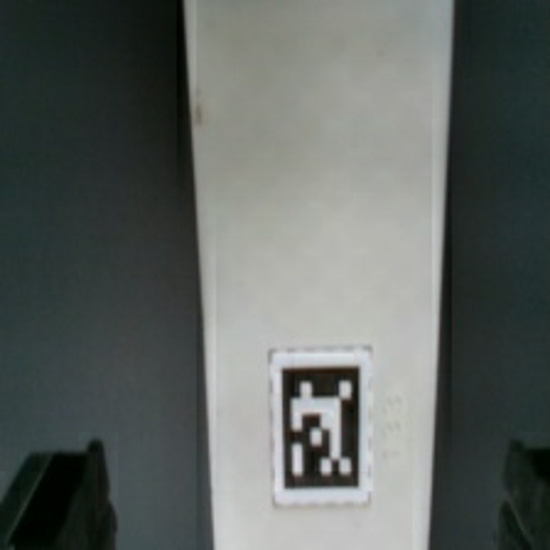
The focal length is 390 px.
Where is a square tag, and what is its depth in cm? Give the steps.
Position in the image: (320, 398)
Endpoints: (274, 427), (370, 425)
Apparent size = sqrt((370 - 274)^2 + (427 - 425)^2) = 96 px
Real size ≈ 2.5 cm
Distance = focal length * real size / apparent size = 390 * 2.5 / 96 = 10.2 cm
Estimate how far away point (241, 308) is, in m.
0.099
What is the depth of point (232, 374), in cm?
10.2
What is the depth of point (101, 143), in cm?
12.3
